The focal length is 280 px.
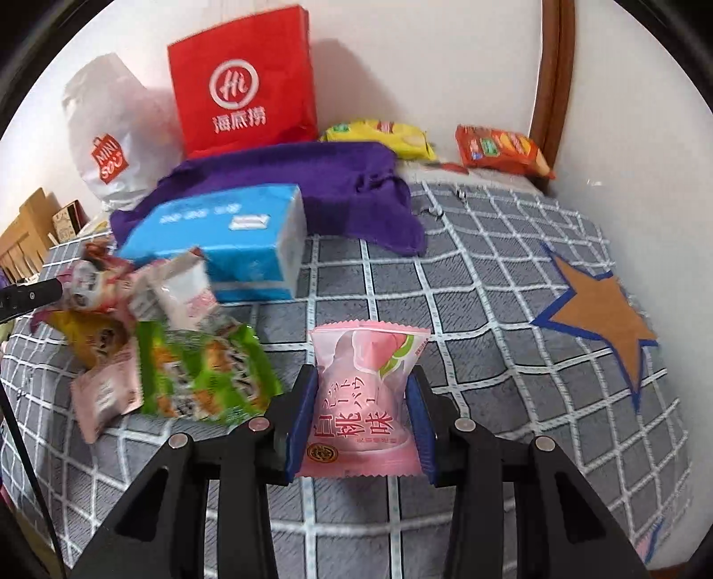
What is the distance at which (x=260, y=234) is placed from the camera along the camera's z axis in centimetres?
16.0

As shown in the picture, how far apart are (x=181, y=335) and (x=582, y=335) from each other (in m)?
0.272

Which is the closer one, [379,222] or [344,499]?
[344,499]

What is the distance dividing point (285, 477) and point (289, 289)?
14.1cm

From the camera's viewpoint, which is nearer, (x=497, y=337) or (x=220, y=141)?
(x=497, y=337)

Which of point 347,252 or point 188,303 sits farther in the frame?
point 347,252

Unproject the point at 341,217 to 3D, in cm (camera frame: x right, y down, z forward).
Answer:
(-1.9, -7.6, 23.6)

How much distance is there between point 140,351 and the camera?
0.103 metres

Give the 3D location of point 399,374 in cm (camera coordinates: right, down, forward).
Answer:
(1.4, 2.7, 10.2)

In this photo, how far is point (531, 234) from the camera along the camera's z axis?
10.26 inches

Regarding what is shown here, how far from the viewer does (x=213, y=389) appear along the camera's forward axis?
118mm

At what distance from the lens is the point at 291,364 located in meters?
0.163

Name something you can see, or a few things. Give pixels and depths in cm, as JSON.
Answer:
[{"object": "pink peach packet", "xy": [362, 401], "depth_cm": 9.2}]

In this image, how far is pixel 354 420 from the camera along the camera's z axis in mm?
88

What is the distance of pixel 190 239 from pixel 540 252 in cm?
31.4

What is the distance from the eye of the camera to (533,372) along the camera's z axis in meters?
0.150

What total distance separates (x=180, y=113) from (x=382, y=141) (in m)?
0.350

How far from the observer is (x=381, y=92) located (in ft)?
1.319
